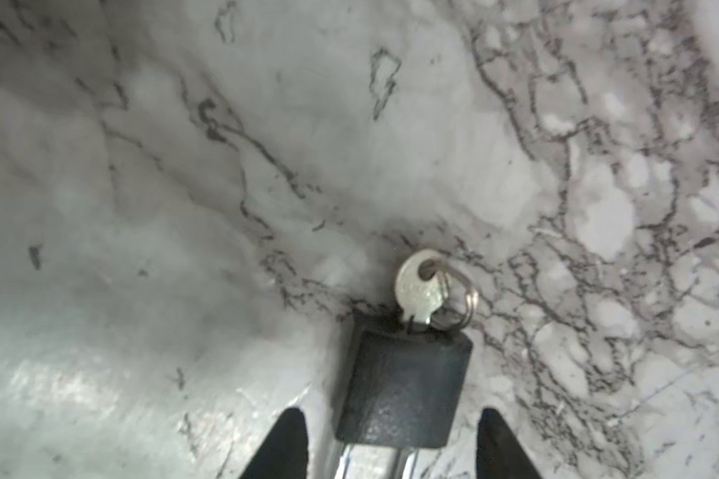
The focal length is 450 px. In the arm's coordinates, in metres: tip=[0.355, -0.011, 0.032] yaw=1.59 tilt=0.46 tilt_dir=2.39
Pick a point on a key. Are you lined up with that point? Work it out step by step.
Key: pixel (419, 278)
Going straight down, the gripper lands at: (359, 388)
Offset right in the image: about 0.018 m
Offset up in the image: about 0.023 m
Image right, in the arm's axes = (cos(yaw), sin(yaw)) = (cos(1.59), sin(1.59)) = (-0.019, 1.000)
Image up, in the arm's axes = (-sin(yaw), cos(yaw)) = (-1.000, -0.019)
Move = offset right * image right + offset up * image up = 0.018 * (-0.019, 1.000) + 0.023 * (-1.000, -0.019) = (-0.023, 0.018) m
Target = tip + move = (0.355, -0.011) + (-0.023, 0.018) = (0.332, 0.007) m
Distance to move = sqrt((-0.023)^2 + 0.018^2) = 0.029 m
Lined up (within 0.02 m)? 0.029 >= 0.02, so no
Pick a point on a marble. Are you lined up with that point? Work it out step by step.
Marble: pixel (590, 27)
Going straight down, the gripper lands at: (359, 388)
Offset right in the image: about 0.073 m
Offset up in the image: about 0.086 m
Image right, in the arm's axes = (cos(yaw), sin(yaw)) = (cos(1.59), sin(1.59)) = (-0.019, 1.000)
Image up, in the arm's axes = (-sin(yaw), cos(yaw)) = (-1.000, -0.019)
Move = offset right * image right + offset up * image up = 0.073 * (-0.019, 1.000) + 0.086 * (-1.000, -0.019) = (-0.087, 0.071) m
Target = tip + move = (0.355, -0.011) + (-0.087, 0.071) = (0.268, 0.060) m
Distance to move = sqrt((-0.087)^2 + 0.071^2) = 0.112 m
Lined up (within 0.02 m)? 0.112 >= 0.02, so no
